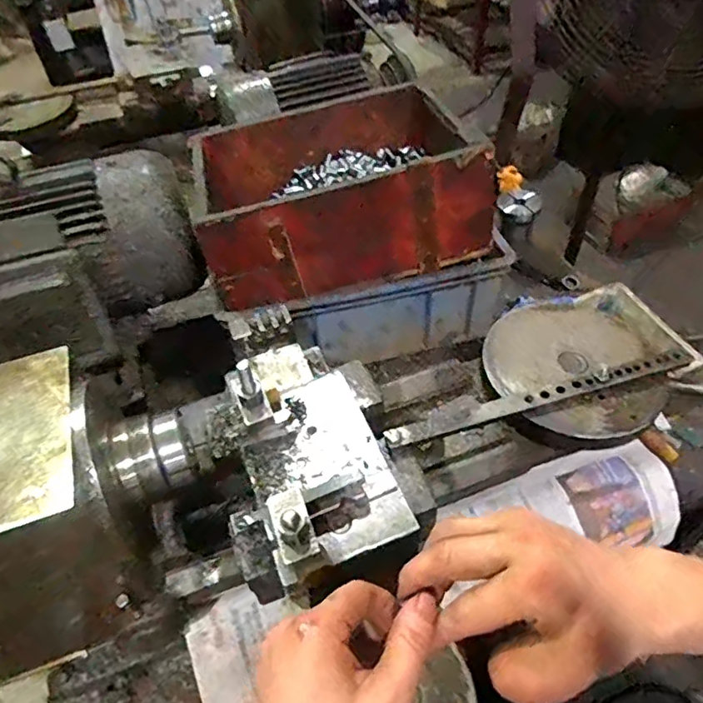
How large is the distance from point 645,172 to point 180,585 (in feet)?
7.160

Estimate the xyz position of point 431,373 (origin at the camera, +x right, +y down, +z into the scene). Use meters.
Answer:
(0.092, 0.025, 0.639)

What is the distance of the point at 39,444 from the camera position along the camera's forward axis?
38.7 centimetres

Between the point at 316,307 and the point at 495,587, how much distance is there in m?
0.495

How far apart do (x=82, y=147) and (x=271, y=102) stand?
0.544 metres

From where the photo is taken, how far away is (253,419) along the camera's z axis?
1.550 feet

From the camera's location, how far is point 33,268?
58.6 centimetres

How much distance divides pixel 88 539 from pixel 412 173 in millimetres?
482

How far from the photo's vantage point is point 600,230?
2.165m

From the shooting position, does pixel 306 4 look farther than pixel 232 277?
Yes

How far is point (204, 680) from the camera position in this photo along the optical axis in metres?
0.551

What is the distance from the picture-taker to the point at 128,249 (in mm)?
634

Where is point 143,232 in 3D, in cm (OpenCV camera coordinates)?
(-23.8, -13.6, 64.0)

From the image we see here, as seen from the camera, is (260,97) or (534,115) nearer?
(260,97)

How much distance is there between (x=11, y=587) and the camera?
1.301ft

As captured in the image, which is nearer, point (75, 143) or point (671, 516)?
point (671, 516)

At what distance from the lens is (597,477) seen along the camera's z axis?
2.067 ft

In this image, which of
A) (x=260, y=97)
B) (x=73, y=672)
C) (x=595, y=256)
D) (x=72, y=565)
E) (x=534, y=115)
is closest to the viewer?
(x=72, y=565)

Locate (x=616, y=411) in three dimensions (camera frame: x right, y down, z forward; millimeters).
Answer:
(271, 62, 571)

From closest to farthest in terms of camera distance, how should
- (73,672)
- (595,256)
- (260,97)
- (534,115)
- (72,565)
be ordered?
(72,565), (73,672), (260,97), (595,256), (534,115)

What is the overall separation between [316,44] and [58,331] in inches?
35.55

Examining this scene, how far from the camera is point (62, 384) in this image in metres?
0.426

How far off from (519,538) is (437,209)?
0.482 metres
